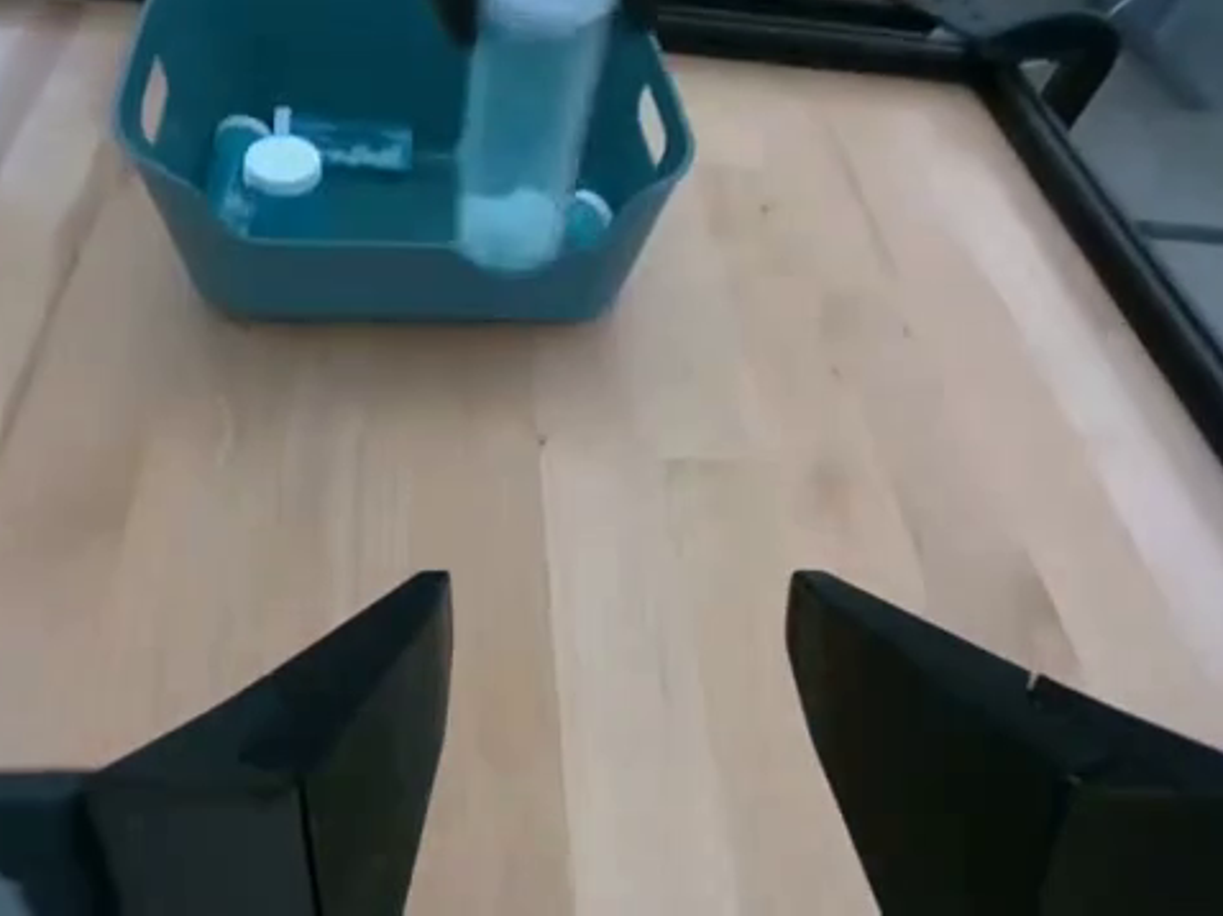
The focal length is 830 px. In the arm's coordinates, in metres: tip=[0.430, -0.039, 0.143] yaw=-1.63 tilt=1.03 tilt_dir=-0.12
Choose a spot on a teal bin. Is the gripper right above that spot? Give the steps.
Teal bin: pixel (349, 57)
Where the gripper would land: (513, 865)
Gap right in the image: about -0.088 m
Gap up in the image: about 0.317 m
Image right, in the arm's axes = (cos(yaw), sin(yaw)) = (cos(-1.63), sin(-1.63)) = (-0.059, -0.998)
Image up, in the arm's axes = (-sin(yaw), cos(yaw)) = (0.998, -0.059)
Move = gap right * image right + gap up * image up = -0.088 * (-0.059, -0.998) + 0.317 * (0.998, -0.059) = (0.322, 0.069) m
Target = tip + move = (0.430, -0.039) + (0.322, 0.069) = (0.752, 0.030) m
Distance to move = sqrt(0.322^2 + 0.069^2) = 0.329 m
Lined up (within 0.02 m)? 0.329 >= 0.02, so no
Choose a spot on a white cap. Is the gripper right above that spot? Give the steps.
White cap: pixel (282, 157)
Where the gripper would land: (513, 865)
Gap right in the image: about -0.096 m
Gap up in the image: about 0.216 m
Image right, in the arm's axes = (cos(yaw), sin(yaw)) = (cos(-1.63), sin(-1.63)) = (-0.059, -0.998)
Image up, in the arm's axes = (-sin(yaw), cos(yaw)) = (0.998, -0.059)
Move = gap right * image right + gap up * image up = -0.096 * (-0.059, -0.998) + 0.216 * (0.998, -0.059) = (0.221, 0.083) m
Target = tip + move = (0.430, -0.039) + (0.221, 0.083) = (0.651, 0.044) m
Distance to move = sqrt(0.221^2 + 0.083^2) = 0.236 m
Lined up (within 0.02 m)? 0.236 >= 0.02, so no
